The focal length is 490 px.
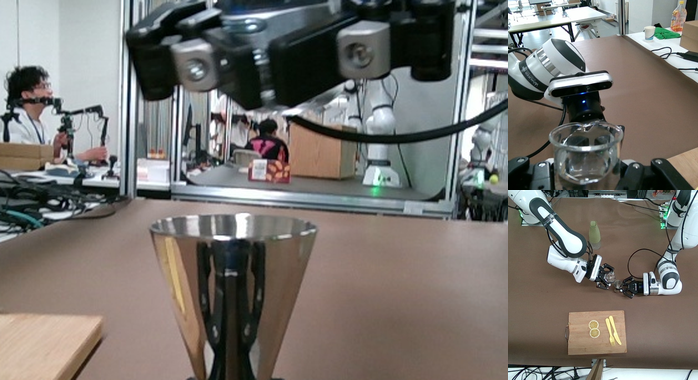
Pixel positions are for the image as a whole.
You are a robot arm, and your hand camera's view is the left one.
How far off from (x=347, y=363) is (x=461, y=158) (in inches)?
69.62

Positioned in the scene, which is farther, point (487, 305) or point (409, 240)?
point (409, 240)

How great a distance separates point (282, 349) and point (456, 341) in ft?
0.600

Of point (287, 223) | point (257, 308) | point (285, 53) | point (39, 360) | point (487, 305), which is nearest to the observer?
point (257, 308)

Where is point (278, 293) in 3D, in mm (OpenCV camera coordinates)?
(6, 25, 117)

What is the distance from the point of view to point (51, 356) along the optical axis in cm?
35.4

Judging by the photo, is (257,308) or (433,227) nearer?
(257,308)

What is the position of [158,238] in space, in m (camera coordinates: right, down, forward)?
(-0.024, 0.013, 0.124)

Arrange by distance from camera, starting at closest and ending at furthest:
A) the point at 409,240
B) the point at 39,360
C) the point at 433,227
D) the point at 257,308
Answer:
the point at 257,308
the point at 39,360
the point at 409,240
the point at 433,227

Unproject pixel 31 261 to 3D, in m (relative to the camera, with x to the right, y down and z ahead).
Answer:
(-0.316, 0.102, 0.686)

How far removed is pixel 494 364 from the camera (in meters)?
0.422

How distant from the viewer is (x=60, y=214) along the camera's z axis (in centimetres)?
115.5

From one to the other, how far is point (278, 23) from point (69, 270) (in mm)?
514

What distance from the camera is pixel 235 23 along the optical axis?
10.25 inches

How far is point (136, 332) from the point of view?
45.2cm

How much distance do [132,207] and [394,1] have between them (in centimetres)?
110.9

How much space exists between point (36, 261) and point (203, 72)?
53.2 cm

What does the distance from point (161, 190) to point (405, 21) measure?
1828 millimetres

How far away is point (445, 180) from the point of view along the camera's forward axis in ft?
6.822

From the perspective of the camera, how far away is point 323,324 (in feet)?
1.652

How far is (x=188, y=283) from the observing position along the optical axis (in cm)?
11.8

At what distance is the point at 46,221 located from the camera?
1018 millimetres

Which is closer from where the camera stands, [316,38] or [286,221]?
[286,221]
